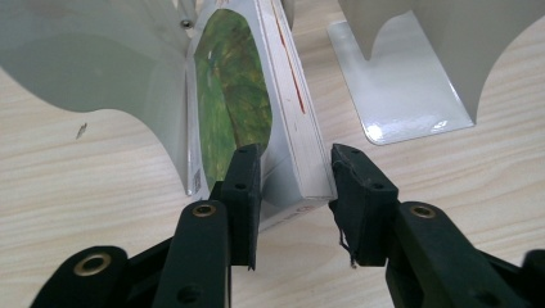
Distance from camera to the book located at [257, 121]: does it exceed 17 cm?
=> no
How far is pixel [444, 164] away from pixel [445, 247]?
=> 17.7 cm
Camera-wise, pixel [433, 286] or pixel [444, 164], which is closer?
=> pixel [433, 286]
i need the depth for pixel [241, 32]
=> 16.0 cm
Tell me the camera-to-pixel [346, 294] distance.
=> 18.0 cm
